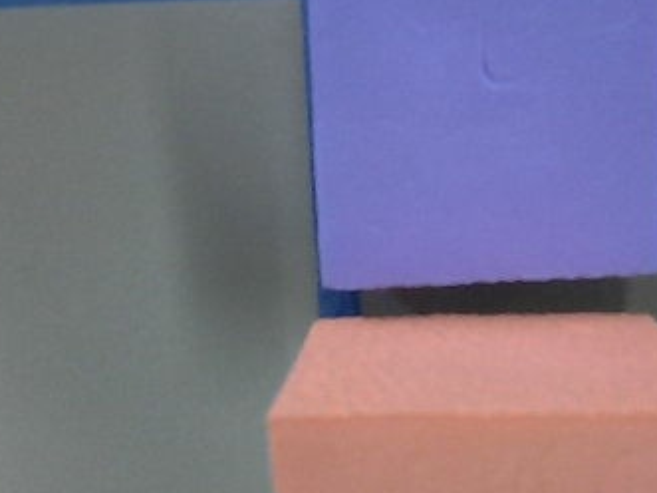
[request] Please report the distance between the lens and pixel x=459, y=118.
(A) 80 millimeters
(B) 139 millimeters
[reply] B
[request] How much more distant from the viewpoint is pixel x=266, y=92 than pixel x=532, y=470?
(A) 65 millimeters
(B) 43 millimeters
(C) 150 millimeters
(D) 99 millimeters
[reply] D
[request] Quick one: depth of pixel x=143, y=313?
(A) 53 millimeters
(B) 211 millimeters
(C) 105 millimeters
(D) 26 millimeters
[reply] B
